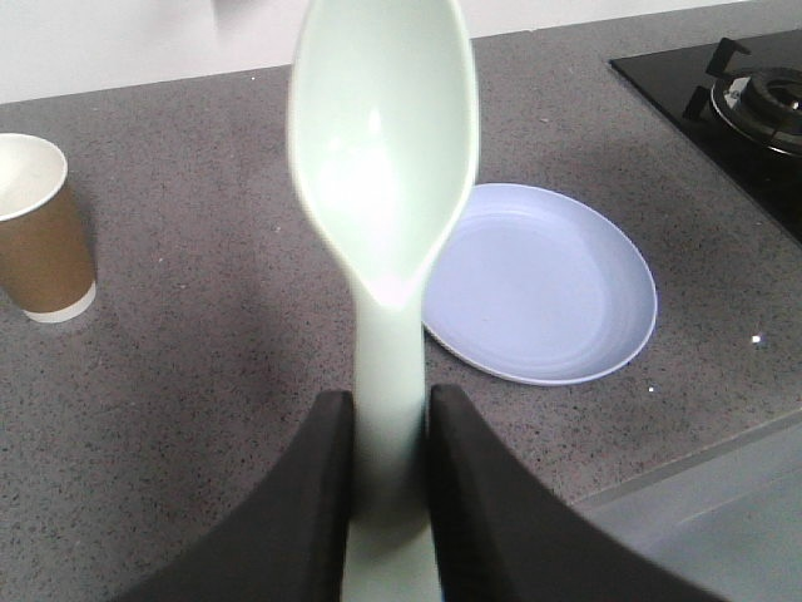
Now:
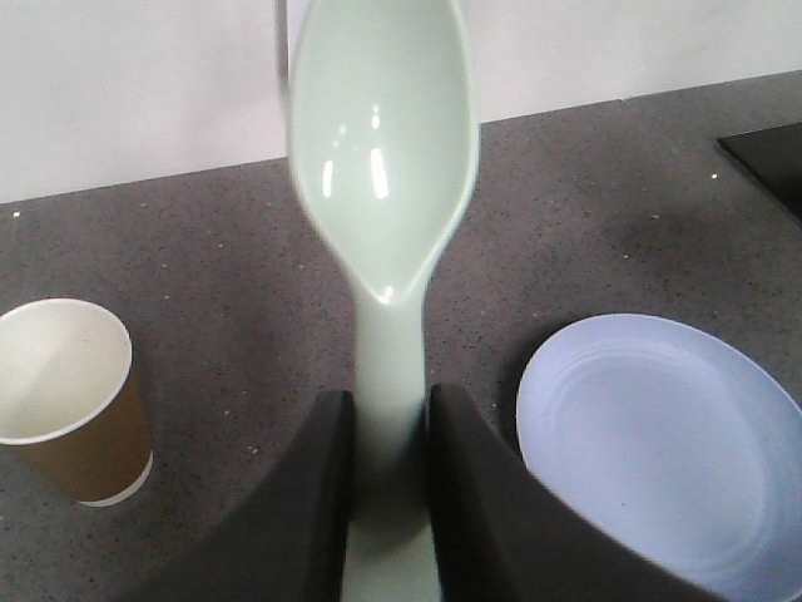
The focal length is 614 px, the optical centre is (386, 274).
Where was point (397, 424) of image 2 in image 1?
moved
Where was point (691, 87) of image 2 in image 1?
[592, 21]
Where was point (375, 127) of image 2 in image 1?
moved
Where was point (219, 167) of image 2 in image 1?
[163, 81]
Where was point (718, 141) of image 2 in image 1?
[610, 62]
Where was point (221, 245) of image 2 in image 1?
[161, 140]
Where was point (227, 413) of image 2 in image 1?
[161, 260]
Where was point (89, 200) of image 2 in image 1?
[47, 105]
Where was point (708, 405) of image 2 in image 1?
[567, 253]
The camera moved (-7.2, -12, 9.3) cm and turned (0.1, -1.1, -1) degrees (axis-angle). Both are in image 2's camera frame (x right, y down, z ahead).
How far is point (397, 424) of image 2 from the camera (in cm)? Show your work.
In image 1: it moved, so can't triangulate
Estimated depth ≈ 10.8 cm
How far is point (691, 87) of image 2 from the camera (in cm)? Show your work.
In image 1: (592, 21)
Lens distortion: small
With the camera's turn undone = (592, 21) rotated by (-0.1, 1.1, 1) degrees = (609, 24)
Shift in x = 609 - 691 = -82 px
Pixels from centre = 609 - 386 = 223 px
Depth = (focal length * move right - pixels from centre * move ahead) / shift = (614 * (-7.2) - 223 * 9.3) / (-82) = (-4420.8 - 2073.9) / (-82) = -6494.7 / (-82) = 79.2 cm
